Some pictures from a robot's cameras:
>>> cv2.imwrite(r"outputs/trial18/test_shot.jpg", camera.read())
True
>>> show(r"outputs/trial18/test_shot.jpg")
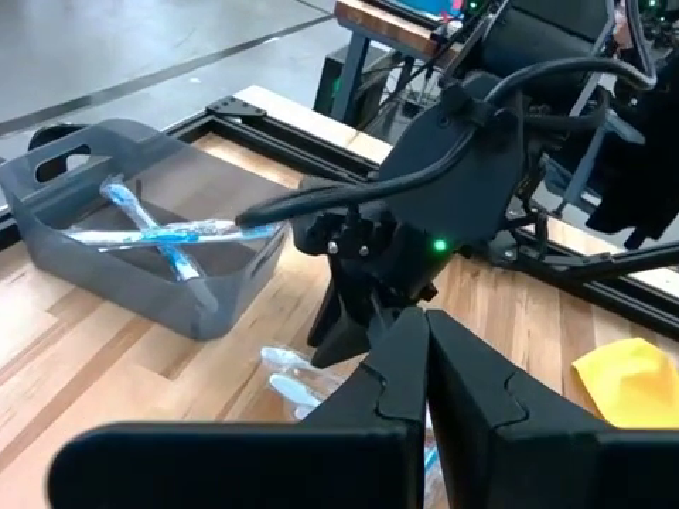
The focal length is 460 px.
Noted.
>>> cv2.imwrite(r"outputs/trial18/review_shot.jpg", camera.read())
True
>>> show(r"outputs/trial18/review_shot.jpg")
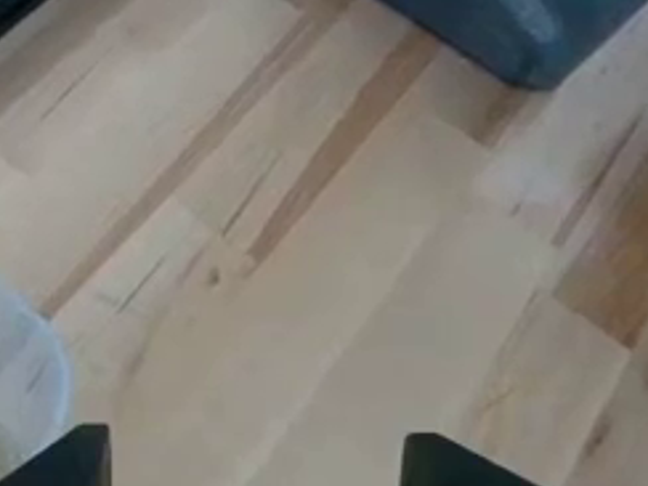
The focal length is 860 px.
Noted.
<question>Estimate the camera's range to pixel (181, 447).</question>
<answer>0.28 metres</answer>
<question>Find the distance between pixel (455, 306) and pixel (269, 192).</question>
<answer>0.08 metres</answer>
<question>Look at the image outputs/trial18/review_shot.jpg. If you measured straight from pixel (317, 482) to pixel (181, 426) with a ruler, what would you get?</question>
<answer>0.05 metres</answer>
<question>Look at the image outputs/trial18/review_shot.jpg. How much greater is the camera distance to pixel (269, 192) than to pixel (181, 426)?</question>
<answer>0.06 metres</answer>
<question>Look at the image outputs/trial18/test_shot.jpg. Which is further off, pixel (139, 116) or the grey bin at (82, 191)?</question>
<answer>pixel (139, 116)</answer>
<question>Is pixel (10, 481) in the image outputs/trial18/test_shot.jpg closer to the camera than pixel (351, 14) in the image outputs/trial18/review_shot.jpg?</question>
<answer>yes</answer>
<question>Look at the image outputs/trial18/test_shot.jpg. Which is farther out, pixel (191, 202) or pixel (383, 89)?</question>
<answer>pixel (383, 89)</answer>
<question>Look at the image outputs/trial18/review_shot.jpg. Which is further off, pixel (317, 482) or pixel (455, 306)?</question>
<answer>pixel (455, 306)</answer>
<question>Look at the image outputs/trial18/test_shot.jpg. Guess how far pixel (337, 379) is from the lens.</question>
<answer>0.37 metres</answer>
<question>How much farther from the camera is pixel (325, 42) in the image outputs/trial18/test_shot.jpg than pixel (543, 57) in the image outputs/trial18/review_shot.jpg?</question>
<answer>3.60 metres</answer>
